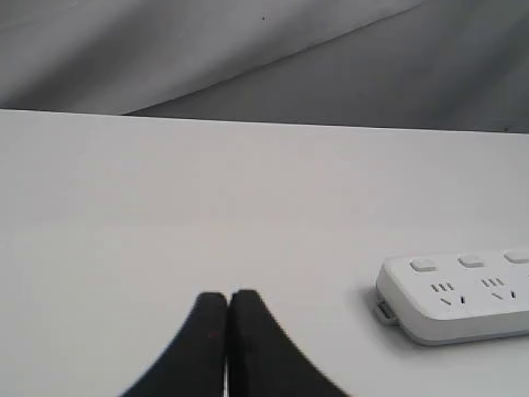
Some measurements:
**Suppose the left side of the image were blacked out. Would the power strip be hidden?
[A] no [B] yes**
[A] no

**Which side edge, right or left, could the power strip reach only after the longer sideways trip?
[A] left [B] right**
[A] left

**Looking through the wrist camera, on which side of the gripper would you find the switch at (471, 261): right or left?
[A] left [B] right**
[B] right

